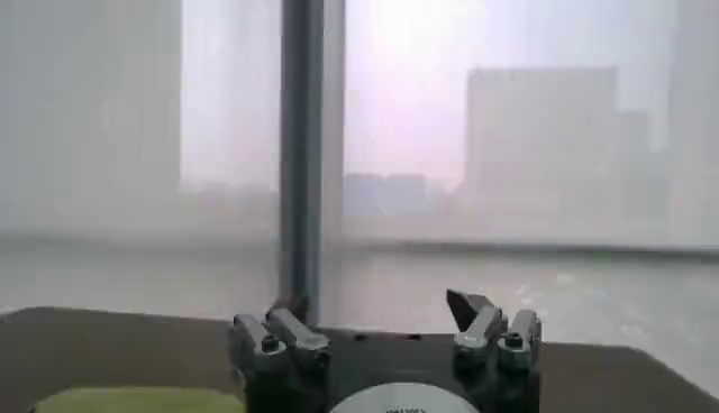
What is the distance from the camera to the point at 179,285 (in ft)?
1.942

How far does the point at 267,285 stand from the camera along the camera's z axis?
585 millimetres

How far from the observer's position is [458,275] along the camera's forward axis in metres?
0.549

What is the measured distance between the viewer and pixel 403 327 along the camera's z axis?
56.8 cm

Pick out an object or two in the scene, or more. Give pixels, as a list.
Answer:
- shirt [135, 401]

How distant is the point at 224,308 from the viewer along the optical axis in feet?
1.947

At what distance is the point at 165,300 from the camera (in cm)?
59.6

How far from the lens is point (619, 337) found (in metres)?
0.540
